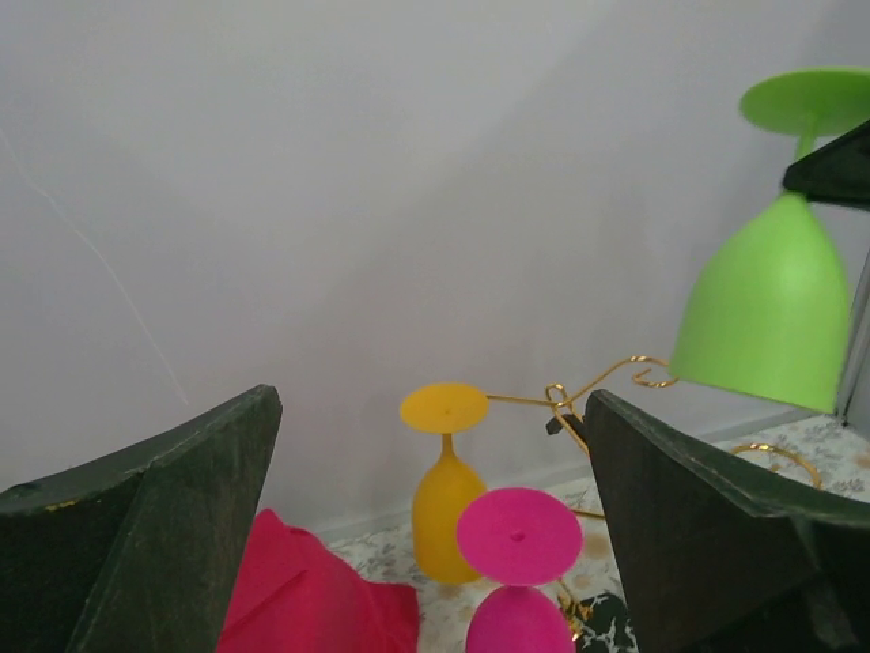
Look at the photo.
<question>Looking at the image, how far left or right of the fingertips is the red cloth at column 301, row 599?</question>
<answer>Roughly 0.122 m to the left.</answer>
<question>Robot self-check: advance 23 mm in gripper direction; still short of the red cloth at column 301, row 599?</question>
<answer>Yes</answer>
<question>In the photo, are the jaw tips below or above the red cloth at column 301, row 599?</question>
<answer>In the photo, the jaw tips are above the red cloth at column 301, row 599.</answer>
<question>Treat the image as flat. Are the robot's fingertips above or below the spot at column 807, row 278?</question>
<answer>In the image, the robot's fingertips are below the spot at column 807, row 278.</answer>
